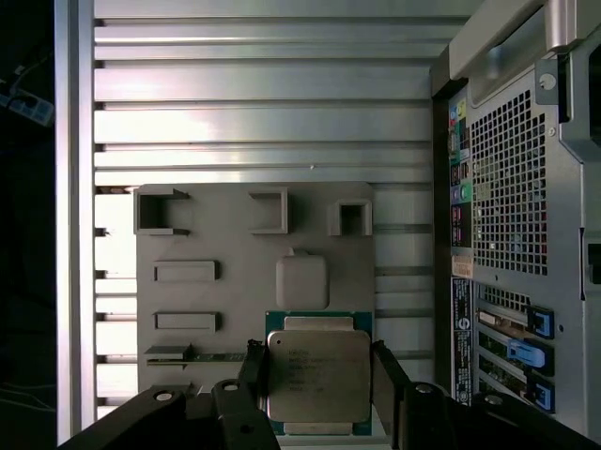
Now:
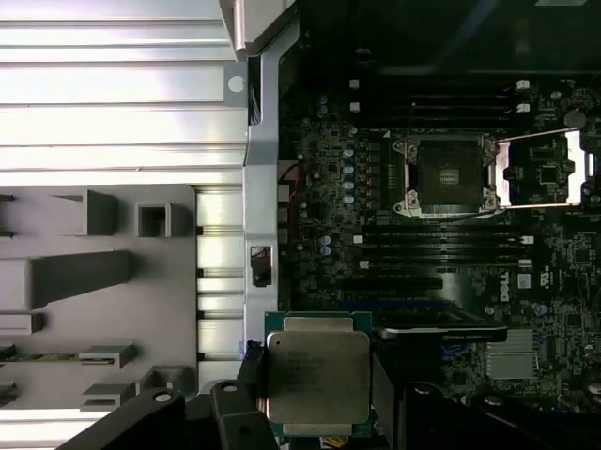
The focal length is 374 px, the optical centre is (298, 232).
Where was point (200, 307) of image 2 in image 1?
[378, 306]
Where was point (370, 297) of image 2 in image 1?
hidden
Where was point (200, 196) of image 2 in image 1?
[377, 194]
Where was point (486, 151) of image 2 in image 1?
out of view
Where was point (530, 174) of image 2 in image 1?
out of view
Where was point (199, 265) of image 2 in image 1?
[377, 264]
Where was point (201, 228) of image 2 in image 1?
[377, 226]
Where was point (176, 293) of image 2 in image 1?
[355, 292]
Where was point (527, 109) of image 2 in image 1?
out of view
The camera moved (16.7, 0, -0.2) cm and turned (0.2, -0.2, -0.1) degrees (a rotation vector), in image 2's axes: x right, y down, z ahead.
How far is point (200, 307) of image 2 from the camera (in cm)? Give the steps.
Same point in image 1: (378, 306)
Lens distortion: small
With the camera's turn undone = (378, 306) rotated by (-0.2, 0.2, 0.1) degrees = (379, 308)
Disparity in x = 379 − 200 = 179 px
Pixels from centre = 379 − 298 = 81 px
Depth = (focal length × move right − pixels from centre × move ahead) ÷ disparity = (374 × 16.7 − 81 × (-0.2)) ÷ 179 = (6245.8 − (-16.2)) ÷ 179 = 6262 ÷ 179 = 35.0 cm
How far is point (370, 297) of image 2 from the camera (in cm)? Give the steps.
Same point in image 1: hidden, so can't triangulate
Estimated depth ≈ 33.3 cm
